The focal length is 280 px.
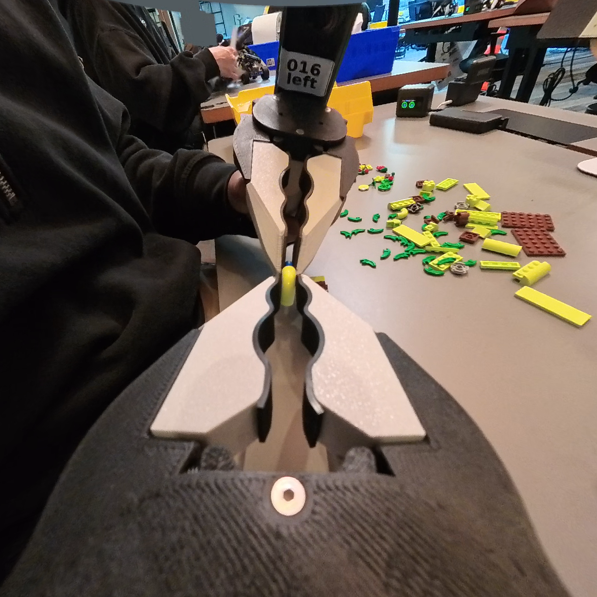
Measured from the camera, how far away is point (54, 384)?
0.16 metres

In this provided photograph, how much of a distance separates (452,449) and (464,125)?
2.356ft

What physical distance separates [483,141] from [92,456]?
70.1 cm

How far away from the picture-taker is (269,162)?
0.613 feet

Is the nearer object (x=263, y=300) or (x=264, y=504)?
(x=264, y=504)

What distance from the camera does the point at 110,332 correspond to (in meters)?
0.19

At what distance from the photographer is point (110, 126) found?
1.010 feet

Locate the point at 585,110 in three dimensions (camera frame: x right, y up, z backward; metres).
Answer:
(2.358, 1.553, -2.413)

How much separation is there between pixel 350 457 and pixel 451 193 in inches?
17.54

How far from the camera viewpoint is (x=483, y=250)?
12.10 inches

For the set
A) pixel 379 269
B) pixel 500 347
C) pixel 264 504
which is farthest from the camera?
pixel 379 269

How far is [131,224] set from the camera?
0.832 feet

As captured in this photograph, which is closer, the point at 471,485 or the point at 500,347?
the point at 471,485

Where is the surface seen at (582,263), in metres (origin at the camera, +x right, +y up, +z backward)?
(0.268, 0.034, -0.277)

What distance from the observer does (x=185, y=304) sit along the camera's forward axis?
0.24 m

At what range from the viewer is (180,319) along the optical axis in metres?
0.23

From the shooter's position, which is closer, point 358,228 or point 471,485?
point 471,485

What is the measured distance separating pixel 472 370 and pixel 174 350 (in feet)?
0.68

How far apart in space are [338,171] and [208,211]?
18.7 centimetres

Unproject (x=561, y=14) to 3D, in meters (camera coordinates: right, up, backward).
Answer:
(0.337, 0.366, -0.376)

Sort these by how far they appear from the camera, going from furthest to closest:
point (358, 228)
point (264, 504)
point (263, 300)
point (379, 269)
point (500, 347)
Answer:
point (358, 228) → point (379, 269) → point (500, 347) → point (263, 300) → point (264, 504)

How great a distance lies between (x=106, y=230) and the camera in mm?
220

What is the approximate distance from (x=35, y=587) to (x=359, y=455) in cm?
5.7
